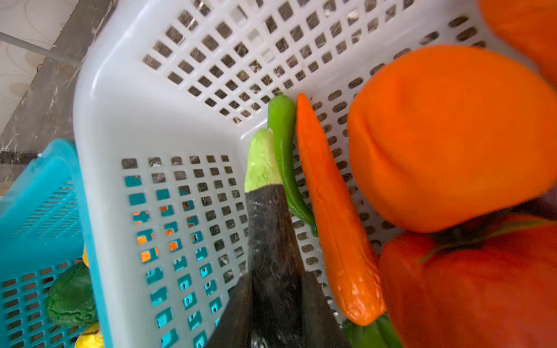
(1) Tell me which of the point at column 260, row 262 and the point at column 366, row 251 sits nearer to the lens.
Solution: point at column 260, row 262
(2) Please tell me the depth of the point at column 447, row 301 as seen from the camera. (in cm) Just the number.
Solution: 7
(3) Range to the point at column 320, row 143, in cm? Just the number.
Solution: 13
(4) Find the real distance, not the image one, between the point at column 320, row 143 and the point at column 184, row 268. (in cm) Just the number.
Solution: 11
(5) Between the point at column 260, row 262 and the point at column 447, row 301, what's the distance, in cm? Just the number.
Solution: 7
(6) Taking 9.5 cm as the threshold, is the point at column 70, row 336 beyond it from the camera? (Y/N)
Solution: Y.
